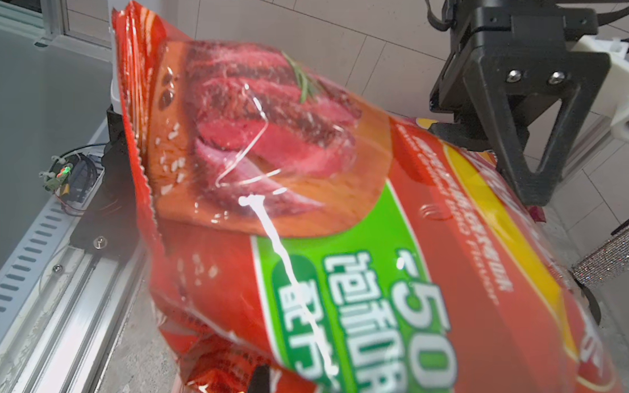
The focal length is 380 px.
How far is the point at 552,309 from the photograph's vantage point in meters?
0.097

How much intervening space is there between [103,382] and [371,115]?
387mm

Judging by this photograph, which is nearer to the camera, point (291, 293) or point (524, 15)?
point (291, 293)

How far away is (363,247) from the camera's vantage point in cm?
9.0

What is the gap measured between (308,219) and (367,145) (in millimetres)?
34

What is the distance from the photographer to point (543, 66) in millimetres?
225

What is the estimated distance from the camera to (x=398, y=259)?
9.0 centimetres

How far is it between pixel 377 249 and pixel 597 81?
0.701 ft

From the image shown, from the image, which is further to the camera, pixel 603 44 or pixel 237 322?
pixel 603 44

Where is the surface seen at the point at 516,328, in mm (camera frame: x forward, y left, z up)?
(89, -42, -26)

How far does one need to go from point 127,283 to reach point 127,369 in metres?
0.089

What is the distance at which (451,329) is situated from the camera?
0.276ft

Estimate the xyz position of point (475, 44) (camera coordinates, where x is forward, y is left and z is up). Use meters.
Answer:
(0.227, -0.093, 0.084)

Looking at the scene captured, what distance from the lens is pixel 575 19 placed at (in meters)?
0.235

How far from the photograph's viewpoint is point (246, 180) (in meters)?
0.093

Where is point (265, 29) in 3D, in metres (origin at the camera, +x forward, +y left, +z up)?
(0.655, 0.092, 0.279)

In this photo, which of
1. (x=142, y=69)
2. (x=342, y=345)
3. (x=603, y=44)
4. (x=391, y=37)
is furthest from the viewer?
(x=391, y=37)

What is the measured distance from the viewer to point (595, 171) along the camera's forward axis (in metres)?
0.756

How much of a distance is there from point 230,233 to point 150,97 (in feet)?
0.153

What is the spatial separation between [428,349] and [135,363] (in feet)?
1.301

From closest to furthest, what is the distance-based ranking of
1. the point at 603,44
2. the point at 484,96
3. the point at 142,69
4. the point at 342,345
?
the point at 342,345, the point at 142,69, the point at 484,96, the point at 603,44

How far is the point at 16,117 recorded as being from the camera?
517 mm
